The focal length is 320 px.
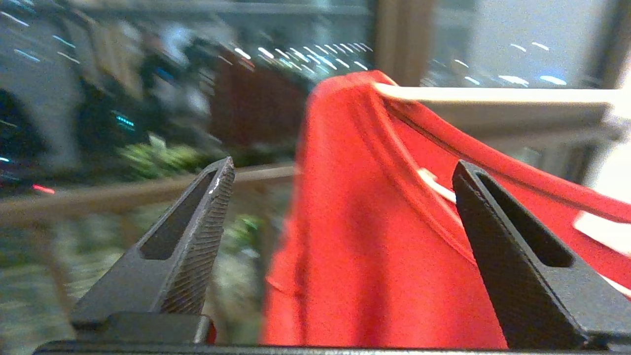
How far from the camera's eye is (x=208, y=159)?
0.639 metres
